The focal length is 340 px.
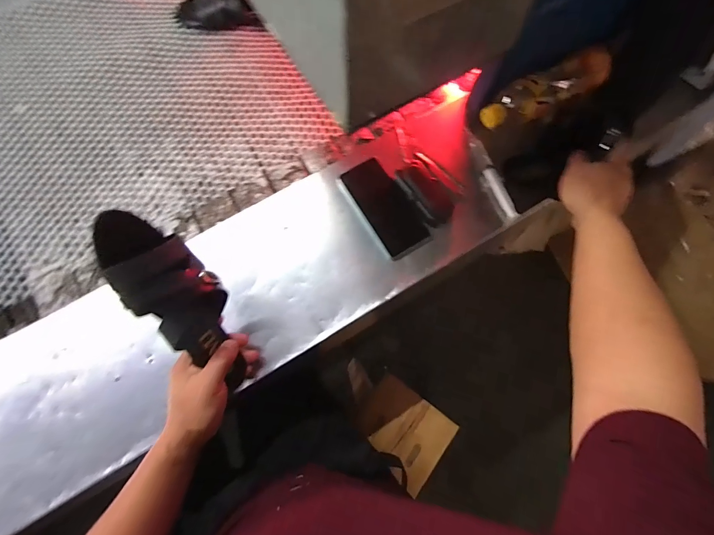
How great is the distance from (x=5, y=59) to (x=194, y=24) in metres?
0.33

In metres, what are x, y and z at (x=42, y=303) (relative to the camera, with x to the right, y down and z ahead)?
(-0.469, 0.053, 0.508)

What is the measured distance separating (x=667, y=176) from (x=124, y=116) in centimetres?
124.3

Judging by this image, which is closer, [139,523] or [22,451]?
[139,523]

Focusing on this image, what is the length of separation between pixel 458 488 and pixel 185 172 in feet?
4.46

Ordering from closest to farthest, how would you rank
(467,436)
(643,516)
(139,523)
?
(643,516)
(139,523)
(467,436)

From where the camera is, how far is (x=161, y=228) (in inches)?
21.69

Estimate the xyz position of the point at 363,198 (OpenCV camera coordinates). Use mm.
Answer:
(10, -109, 533)

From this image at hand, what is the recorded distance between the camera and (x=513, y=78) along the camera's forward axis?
0.54 m

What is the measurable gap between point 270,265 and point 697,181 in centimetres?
102.7

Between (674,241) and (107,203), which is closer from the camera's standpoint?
(107,203)

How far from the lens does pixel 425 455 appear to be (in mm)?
660

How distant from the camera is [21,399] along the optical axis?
1.514 feet

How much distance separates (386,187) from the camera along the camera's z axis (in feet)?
1.75

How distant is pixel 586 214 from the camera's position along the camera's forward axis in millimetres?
410

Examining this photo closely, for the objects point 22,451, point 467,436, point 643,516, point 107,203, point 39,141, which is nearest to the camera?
point 643,516

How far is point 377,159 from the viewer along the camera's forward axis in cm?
54.6

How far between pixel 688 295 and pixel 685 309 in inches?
1.57

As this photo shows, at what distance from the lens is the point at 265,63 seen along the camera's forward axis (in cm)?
64.3

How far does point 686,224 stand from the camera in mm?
858

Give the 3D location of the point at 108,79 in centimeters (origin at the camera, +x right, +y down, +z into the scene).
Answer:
(-46.1, -34.8, 63.2)

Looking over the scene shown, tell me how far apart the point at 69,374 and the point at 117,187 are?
11.51 inches

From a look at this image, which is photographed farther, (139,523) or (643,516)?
(139,523)
